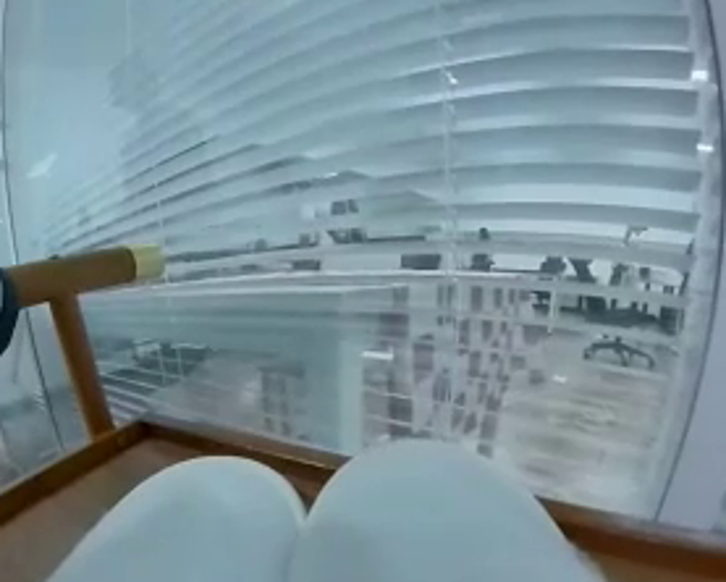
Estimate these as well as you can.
**From this vantage point, how far off is the spot at pixel (342, 431)?**
around 13.4in

**Can you tell how far the spot at pixel (674, 386) is from the camera?**
around 7.8in

**Who is nearer to the camera, the spot at pixel (145, 376) or the spot at pixel (315, 203)?**
the spot at pixel (315, 203)

**What distance separates the spot at pixel (328, 357) from the camera?**
around 13.5in

**Range to the spot at pixel (239, 192)?**
around 14.9in

**In this picture, how far from the camera is the spot at pixel (3, 153)?**
around 26.8in

